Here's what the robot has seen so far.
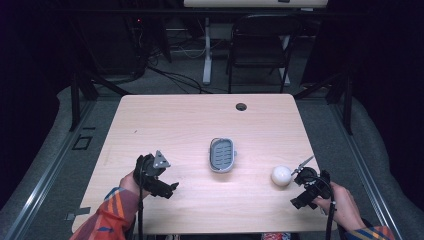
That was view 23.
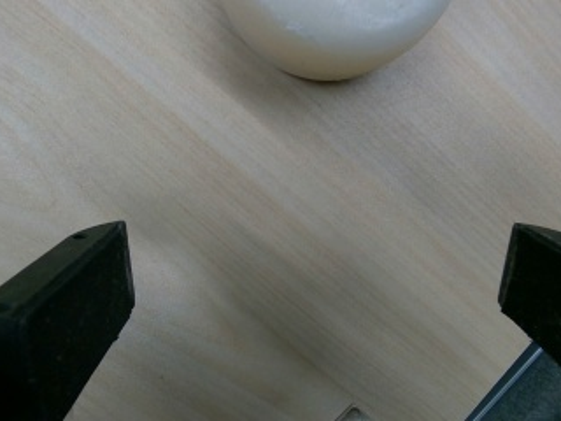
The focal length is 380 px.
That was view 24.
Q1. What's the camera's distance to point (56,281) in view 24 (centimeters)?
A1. 6.5 centimeters

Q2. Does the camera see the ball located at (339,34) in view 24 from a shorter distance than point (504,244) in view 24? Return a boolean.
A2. True

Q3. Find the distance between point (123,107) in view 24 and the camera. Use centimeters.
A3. 12.0 centimeters

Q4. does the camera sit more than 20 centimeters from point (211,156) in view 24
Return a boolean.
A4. False

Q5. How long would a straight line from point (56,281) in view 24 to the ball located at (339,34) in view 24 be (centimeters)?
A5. 7.9 centimeters

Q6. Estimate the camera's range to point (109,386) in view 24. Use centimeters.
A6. 12.9 centimeters

